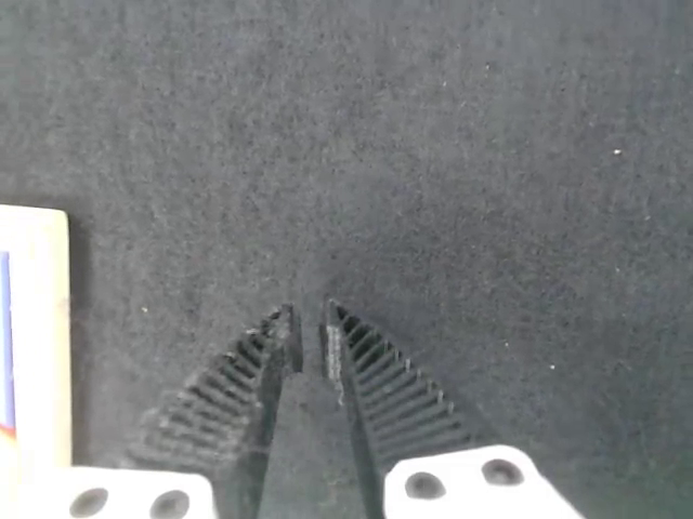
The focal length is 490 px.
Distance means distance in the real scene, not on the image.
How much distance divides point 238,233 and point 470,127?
6.8cm

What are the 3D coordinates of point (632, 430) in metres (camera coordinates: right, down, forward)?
(0.085, 0.052, 0.144)

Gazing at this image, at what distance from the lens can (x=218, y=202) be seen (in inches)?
5.19

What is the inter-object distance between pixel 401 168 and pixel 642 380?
9.2 cm

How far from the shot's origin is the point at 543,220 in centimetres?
13.4

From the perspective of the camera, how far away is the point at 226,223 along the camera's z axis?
13.3 centimetres

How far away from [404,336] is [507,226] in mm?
41

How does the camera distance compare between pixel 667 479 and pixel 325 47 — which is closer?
pixel 325 47

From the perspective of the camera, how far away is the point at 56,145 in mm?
129

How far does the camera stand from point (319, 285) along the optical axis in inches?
5.33

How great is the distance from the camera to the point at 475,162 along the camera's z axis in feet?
0.431

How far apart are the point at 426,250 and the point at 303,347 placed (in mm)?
44

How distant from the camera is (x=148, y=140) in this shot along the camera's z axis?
0.129 m

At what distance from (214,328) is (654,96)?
0.133 meters

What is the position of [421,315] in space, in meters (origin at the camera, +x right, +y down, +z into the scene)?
(0.023, 0.018, 0.137)

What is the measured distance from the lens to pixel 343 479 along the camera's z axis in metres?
0.144

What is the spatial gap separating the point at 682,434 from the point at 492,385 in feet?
0.196

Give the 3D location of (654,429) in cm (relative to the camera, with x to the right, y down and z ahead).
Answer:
(9.2, 5.2, 14.4)

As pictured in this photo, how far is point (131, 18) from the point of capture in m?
0.124
